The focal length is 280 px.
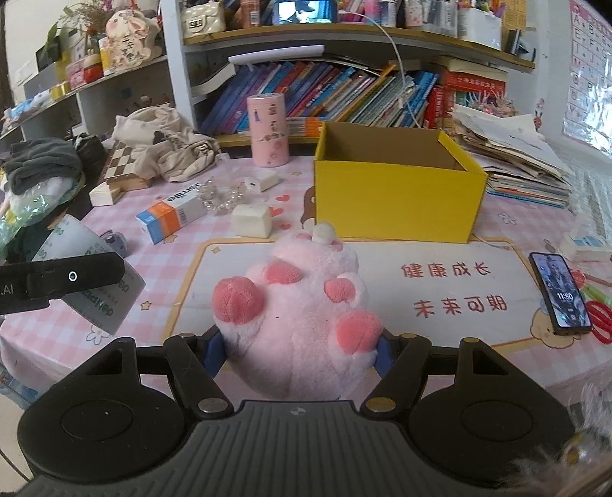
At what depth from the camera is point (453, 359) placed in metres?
0.080

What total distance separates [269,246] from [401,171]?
20.6 centimetres

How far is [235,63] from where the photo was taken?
0.536 meters

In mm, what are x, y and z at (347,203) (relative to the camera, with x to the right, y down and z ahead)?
(70, -68, 374)

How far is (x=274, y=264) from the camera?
12.7 cm

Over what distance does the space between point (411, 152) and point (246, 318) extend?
1.707ft

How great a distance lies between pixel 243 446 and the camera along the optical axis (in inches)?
1.74

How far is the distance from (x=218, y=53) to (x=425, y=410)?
1.002 m

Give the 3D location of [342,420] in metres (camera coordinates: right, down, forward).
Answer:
(0.010, 0.035, 0.052)

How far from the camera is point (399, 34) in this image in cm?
48.2

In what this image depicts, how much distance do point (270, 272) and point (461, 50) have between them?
0.830m

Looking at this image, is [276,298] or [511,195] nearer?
[276,298]

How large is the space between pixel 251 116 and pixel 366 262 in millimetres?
407

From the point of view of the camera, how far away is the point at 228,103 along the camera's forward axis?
678mm

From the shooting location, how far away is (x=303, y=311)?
114mm

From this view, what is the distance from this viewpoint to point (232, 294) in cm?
11.0

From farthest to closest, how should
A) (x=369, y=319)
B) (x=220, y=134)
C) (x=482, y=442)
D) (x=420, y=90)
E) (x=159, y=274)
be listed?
(x=220, y=134), (x=420, y=90), (x=159, y=274), (x=369, y=319), (x=482, y=442)

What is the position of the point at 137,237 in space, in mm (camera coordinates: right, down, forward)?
(-275, -30, 448)

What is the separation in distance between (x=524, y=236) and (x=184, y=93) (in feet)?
2.607

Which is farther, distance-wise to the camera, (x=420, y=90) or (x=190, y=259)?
(x=420, y=90)

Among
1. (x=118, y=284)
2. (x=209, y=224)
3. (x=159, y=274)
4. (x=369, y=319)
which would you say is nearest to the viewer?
(x=369, y=319)

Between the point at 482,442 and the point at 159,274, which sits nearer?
the point at 482,442

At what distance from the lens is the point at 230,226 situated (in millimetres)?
451
